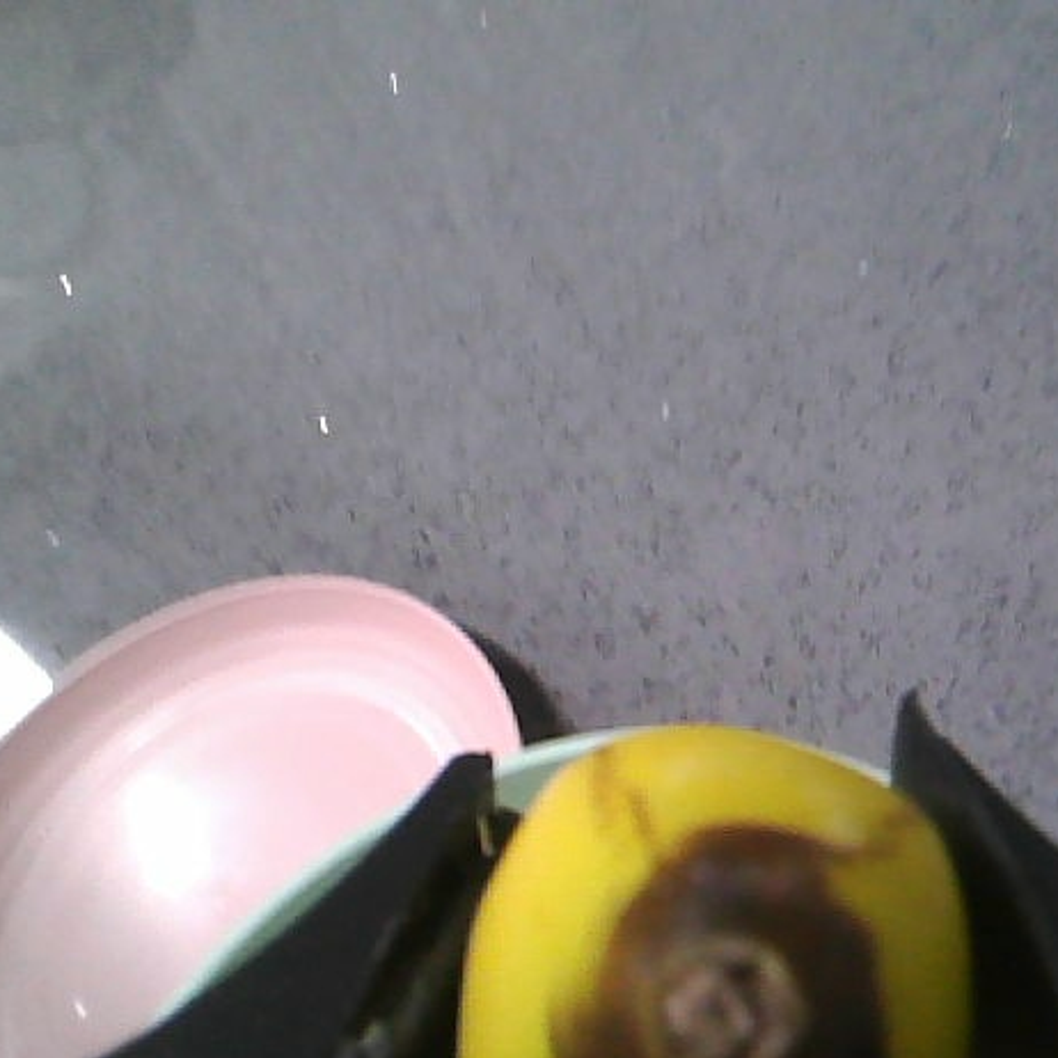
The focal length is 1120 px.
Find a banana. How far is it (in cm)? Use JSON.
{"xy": [720, 917], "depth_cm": 7.9}
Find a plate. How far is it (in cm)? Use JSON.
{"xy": [266, 720], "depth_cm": 36.7}
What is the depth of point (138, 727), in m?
0.375
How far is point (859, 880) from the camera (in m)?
0.084
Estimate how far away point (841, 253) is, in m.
0.443
